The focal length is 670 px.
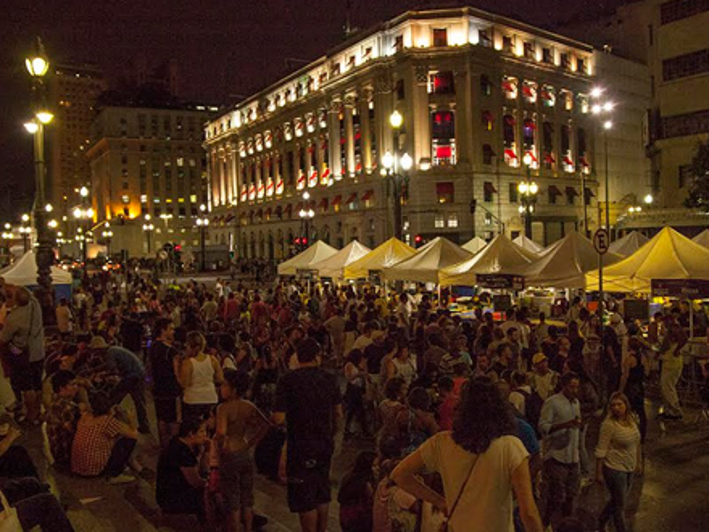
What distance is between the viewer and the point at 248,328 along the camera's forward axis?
17543 millimetres

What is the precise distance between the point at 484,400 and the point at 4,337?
375 inches

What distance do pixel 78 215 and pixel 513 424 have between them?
45.4 metres

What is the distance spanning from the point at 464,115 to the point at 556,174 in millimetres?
13105

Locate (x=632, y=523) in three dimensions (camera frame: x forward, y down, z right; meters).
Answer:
(7.05, 2.76, 2.99)

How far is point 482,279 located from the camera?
16.4m

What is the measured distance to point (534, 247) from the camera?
2370 cm

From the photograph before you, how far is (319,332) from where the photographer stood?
45.3 ft

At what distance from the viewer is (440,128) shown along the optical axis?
5825 centimetres

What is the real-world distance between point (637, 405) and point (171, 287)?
22902mm

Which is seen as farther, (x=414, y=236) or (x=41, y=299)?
(x=414, y=236)

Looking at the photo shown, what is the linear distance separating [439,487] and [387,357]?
588 cm

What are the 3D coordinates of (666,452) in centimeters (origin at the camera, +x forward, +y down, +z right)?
(948, 269, 451)

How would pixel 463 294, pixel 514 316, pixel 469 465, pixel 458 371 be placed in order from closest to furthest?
pixel 469 465, pixel 458 371, pixel 514 316, pixel 463 294

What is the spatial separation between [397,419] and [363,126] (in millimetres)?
58908

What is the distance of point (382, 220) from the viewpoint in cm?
6123

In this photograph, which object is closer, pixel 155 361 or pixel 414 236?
pixel 155 361

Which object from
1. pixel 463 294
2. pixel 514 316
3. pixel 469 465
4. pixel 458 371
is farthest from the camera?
pixel 463 294

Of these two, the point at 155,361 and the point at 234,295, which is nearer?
the point at 155,361

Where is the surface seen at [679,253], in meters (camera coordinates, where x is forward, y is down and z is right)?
(15.15, -0.28, 7.52)

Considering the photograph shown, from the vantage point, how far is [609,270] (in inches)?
622

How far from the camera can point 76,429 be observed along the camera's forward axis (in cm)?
730

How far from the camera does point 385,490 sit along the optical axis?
4.90 metres
